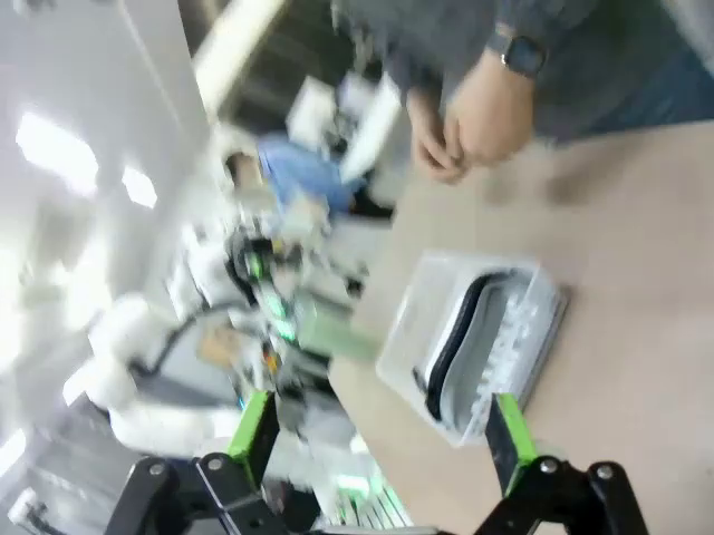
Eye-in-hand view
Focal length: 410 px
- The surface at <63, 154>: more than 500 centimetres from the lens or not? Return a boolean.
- false
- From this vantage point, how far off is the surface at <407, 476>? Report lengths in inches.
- approx. 23.6 inches
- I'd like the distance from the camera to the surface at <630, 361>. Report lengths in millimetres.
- approx. 319 millimetres
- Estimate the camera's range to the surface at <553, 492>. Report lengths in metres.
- approx. 0.080 metres
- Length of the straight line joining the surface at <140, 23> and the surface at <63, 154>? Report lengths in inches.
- approx. 48.5 inches
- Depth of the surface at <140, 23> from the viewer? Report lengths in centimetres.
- approx. 253.5 centimetres
